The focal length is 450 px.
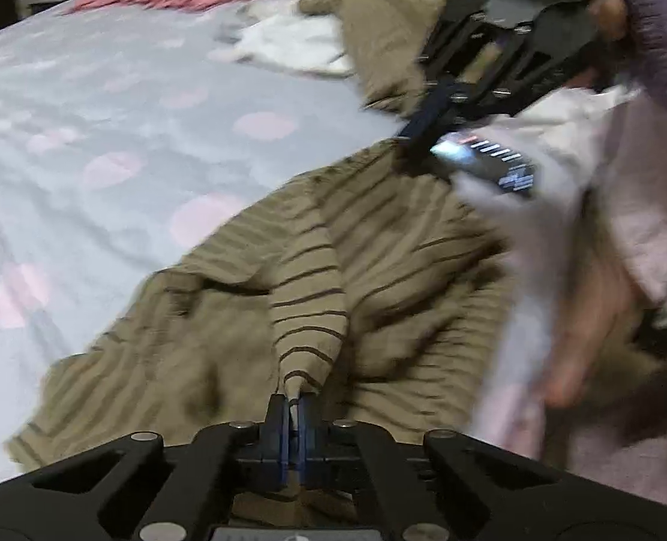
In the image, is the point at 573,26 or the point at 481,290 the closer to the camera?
the point at 573,26

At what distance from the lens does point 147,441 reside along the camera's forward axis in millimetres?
87

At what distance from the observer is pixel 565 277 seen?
0.360 m

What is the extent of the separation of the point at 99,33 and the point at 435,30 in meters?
0.931

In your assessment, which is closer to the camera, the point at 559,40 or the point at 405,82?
the point at 559,40

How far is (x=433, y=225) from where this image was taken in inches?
9.86

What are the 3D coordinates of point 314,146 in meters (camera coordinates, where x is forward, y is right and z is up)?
(0.465, -0.020, 0.133)

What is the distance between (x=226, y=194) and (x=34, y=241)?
0.610 feet

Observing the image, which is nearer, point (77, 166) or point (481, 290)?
point (481, 290)

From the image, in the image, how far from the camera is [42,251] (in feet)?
1.085

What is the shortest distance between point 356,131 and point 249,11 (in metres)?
0.546

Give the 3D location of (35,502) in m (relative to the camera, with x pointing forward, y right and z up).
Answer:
(0.054, -0.049, -0.038)

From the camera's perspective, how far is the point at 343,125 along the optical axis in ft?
1.651

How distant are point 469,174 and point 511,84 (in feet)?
0.759

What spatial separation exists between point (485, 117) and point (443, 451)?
206mm

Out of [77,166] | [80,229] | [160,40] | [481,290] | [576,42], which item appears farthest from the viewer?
[160,40]

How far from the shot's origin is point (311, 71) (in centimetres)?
61.0

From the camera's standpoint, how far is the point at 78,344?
270mm

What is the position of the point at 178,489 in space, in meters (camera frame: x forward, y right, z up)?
(0.069, -0.027, -0.039)

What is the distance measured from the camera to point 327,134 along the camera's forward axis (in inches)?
19.09

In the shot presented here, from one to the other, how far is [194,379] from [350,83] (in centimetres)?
51.6

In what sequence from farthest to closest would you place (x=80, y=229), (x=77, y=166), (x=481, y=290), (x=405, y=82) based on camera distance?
(x=405, y=82) → (x=77, y=166) → (x=80, y=229) → (x=481, y=290)

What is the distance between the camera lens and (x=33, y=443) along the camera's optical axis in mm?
174
